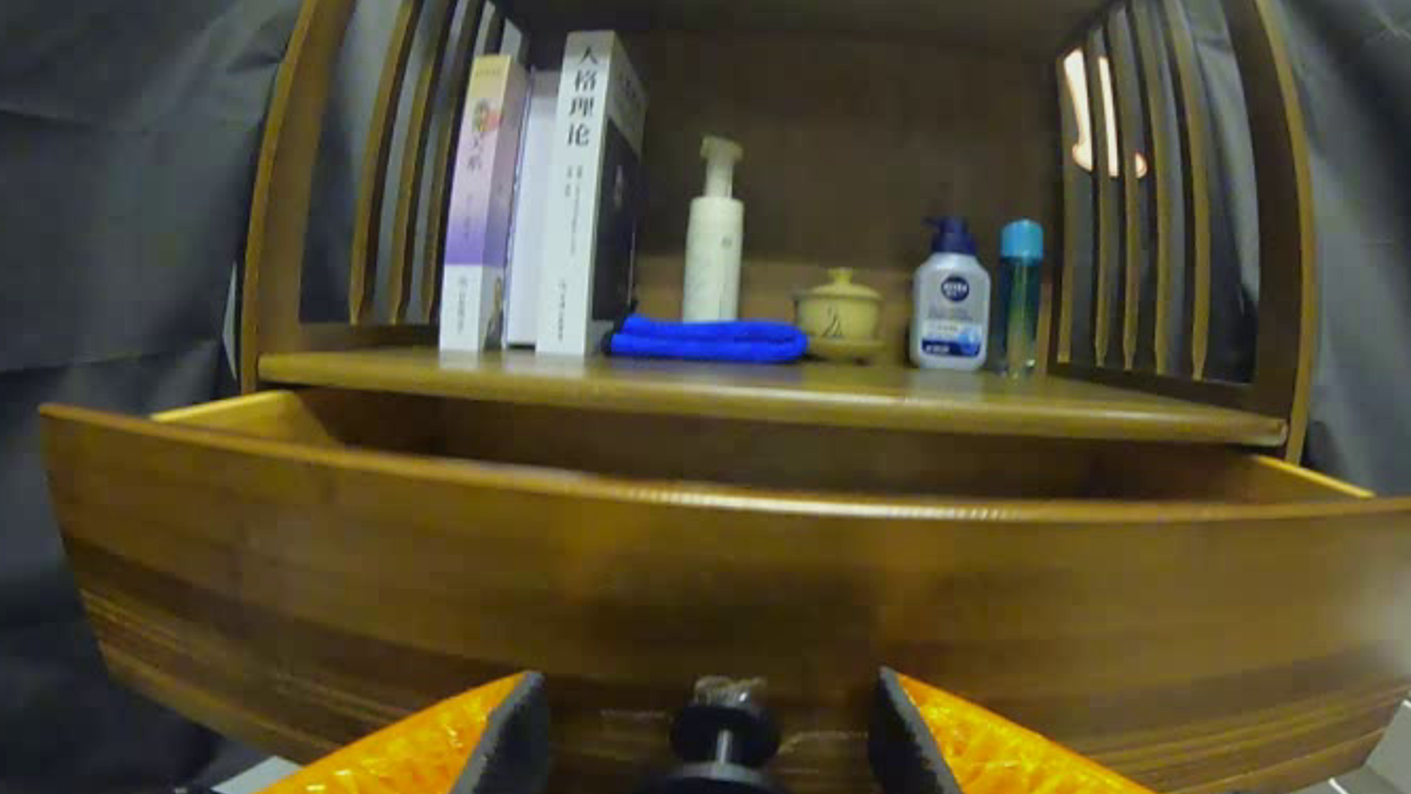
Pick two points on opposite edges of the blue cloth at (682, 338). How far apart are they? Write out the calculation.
Real span ~ 13.3 cm
Edge pixels: (612, 336), (807, 343)
Span in the image = sqrt((807 - 612)**2 + (343 - 336)**2) = 195 px
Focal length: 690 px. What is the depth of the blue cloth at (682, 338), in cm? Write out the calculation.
Depth = focal length * real span / span in the image = 690 * 13.3 / 195 = 47.1 cm
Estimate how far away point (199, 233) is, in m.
0.68
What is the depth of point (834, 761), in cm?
15.5
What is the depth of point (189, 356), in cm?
68.2
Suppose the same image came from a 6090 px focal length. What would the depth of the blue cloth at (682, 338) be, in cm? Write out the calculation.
Depth = focal length * real span / span in the image = 6090 * 13.3 / 195 = 415.4 cm
